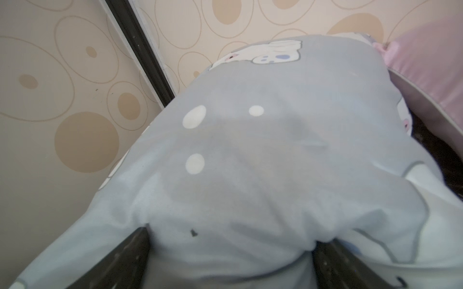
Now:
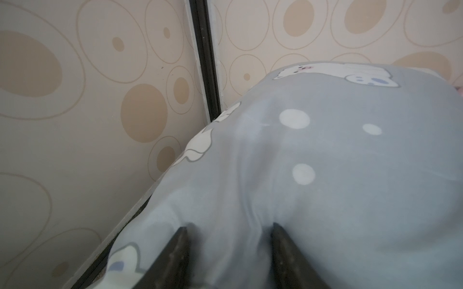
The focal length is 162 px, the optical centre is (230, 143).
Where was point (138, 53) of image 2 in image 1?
[60, 83]
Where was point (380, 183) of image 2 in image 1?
[229, 206]
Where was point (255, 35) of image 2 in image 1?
[191, 31]
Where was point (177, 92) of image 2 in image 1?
[124, 109]
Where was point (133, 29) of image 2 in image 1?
[43, 60]
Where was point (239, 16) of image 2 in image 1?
[168, 14]
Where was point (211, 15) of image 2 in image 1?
[140, 19]
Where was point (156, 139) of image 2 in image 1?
[110, 164]
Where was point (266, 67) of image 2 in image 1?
[211, 61]
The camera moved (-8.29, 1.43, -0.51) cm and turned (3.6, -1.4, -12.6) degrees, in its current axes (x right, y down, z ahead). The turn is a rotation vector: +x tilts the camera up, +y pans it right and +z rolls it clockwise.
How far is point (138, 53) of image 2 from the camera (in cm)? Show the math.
Match in image 1: (60, 83)
Lens distortion: small, but non-square pixels can throw off triangulation
Depth by eye ~ 27.0 cm
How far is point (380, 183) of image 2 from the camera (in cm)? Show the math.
Match in image 1: (229, 206)
Lens distortion: small
Corrected for the turn = (229, 206) rotated by (-3.6, 1.4, 12.6) degrees = (218, 217)
Parallax in x = 218 - 380 = -162 px
Pixels from centre = 218 - 230 = -12 px
Depth = (focal length * move right - pixels from centre * move ahead) / parallax = (162 * (-8.29) - (-12) * (-0.51)) / (-162) = (-1342.98 - 6.12) / (-162) = -1349.1 / (-162) = 8.3 cm
